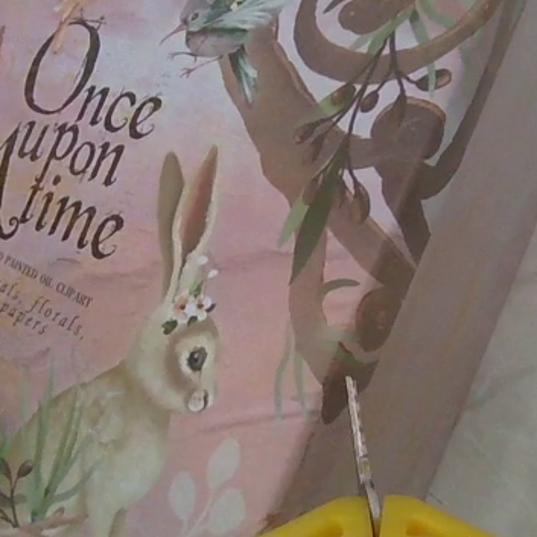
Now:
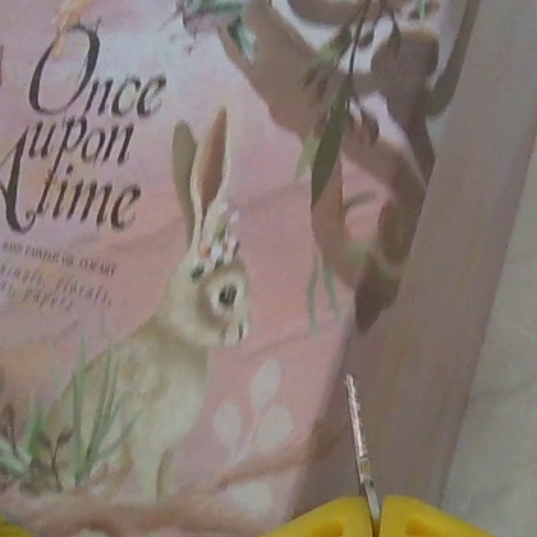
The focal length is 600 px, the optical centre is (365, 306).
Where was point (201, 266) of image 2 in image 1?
moved
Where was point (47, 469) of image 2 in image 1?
moved
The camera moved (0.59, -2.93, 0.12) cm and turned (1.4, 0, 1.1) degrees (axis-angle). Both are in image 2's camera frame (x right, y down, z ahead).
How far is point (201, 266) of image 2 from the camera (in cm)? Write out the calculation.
Match in image 1: it moved, so can't triangulate
Depth ≈ 12.4 cm
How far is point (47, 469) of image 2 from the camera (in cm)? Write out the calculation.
Match in image 1: it moved, so can't triangulate
Depth ≈ 12.8 cm
